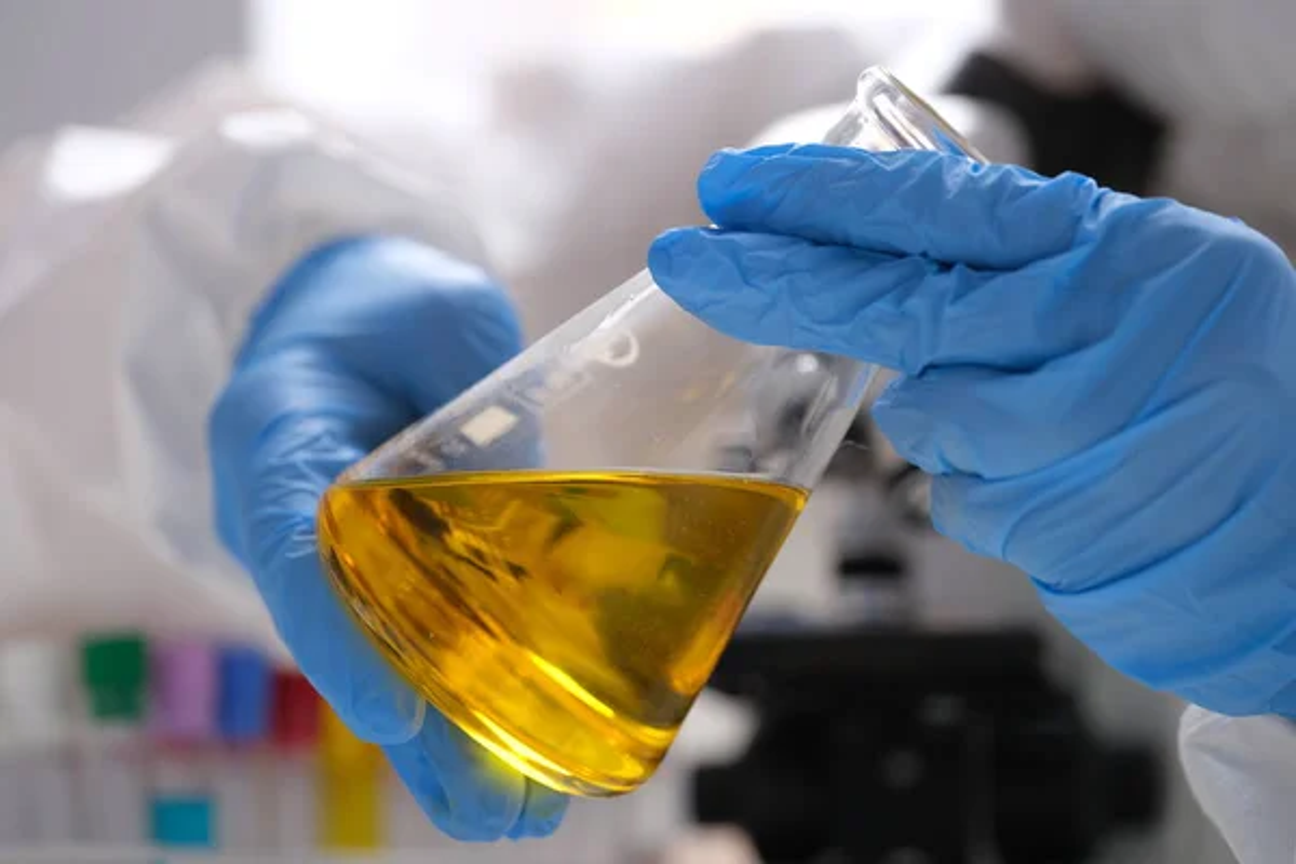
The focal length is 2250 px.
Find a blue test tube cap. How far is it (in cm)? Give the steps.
Position in the image: (245, 694)
Opposite edges: (243, 646), (245, 741)
Size in the image = √((245 − 243)² + (741 − 646)²) = 95 px
True size ≈ 2.5 cm
Depth = focal length × true size ÷ size in the image = 2250 × 2.5 ÷ 95 = 59.2 cm
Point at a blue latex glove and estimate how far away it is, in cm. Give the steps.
Position in the image: (314, 430)
Opposite edges: (327, 249), (448, 832)
Size in the image = √((448 − 327)² + (832 − 249)²) = 595 px
True size ≈ 11.8 cm
Depth = focal length × true size ÷ size in the image = 2250 × 11.8 ÷ 595 = 44.6 cm
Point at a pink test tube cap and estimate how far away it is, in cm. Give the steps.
Position in the image: (184, 692)
Opposite edges: (184, 642), (184, 741)
Size in the image = 741 − 642 = 99 px
True size ≈ 2.6 cm
Depth = focal length × true size ÷ size in the image = 2250 × 2.6 ÷ 99 = 59.1 cm
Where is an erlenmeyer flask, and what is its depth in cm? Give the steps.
Position in the image: (599, 517)
Opposite edges: (430, 698), (949, 128)
Size in the image = √((949 − 430)² + (698 − 128)²) = 771 px
True size ≈ 12.2 cm
Depth = focal length × true size ÷ size in the image = 2250 × 12.2 ÷ 771 = 35.6 cm
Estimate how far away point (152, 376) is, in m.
0.517
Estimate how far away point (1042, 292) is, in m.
0.359
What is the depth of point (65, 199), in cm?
54.4
